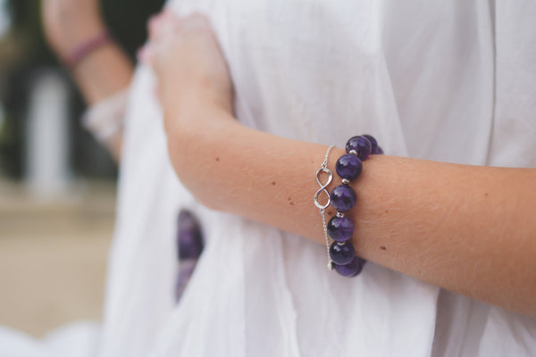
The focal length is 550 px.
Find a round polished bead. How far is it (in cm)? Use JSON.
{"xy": [350, 267], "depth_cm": 25.2}
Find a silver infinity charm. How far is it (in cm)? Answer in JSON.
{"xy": [322, 187], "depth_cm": 24.3}
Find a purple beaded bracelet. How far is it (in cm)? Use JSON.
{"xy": [345, 204], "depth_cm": 23.8}
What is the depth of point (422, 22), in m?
0.273
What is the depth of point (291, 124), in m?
0.300
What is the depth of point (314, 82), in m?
0.288
